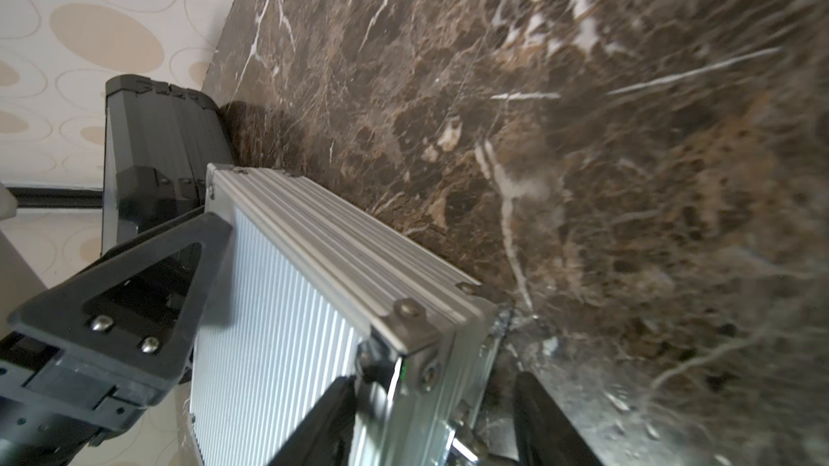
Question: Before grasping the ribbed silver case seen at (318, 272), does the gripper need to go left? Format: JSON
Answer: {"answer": true}

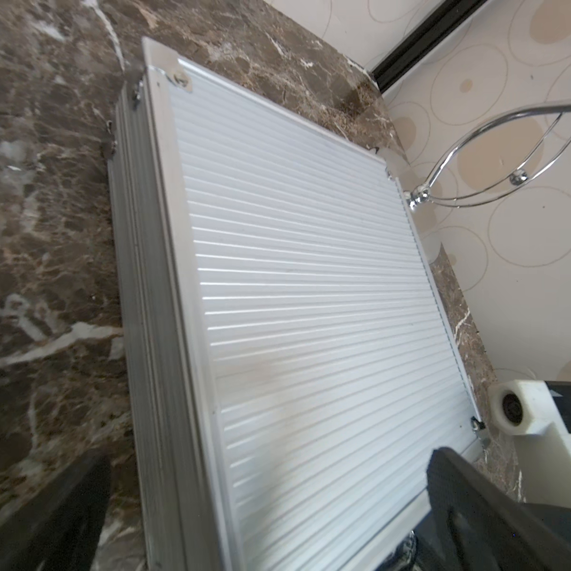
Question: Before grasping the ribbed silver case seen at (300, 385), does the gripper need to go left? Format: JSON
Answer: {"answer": false}

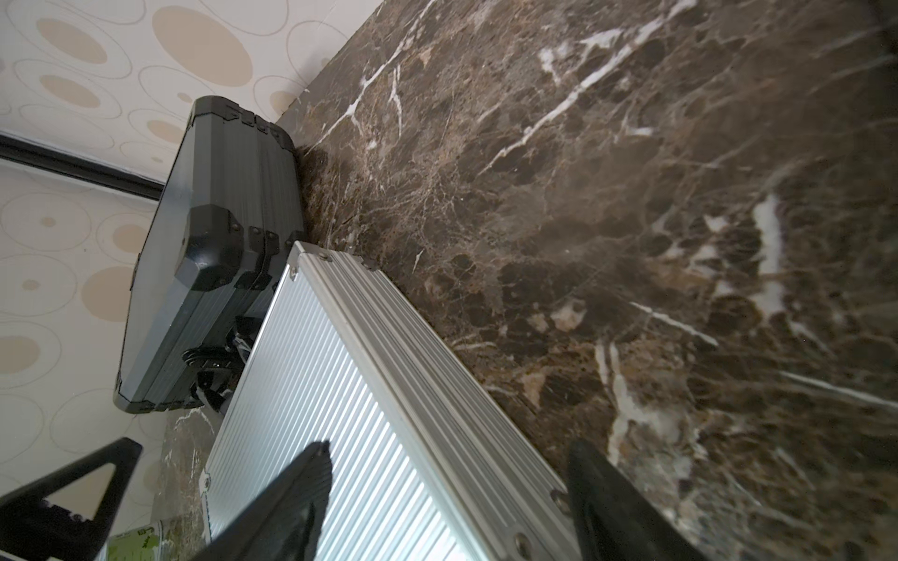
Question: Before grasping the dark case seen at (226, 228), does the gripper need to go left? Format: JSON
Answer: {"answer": true}

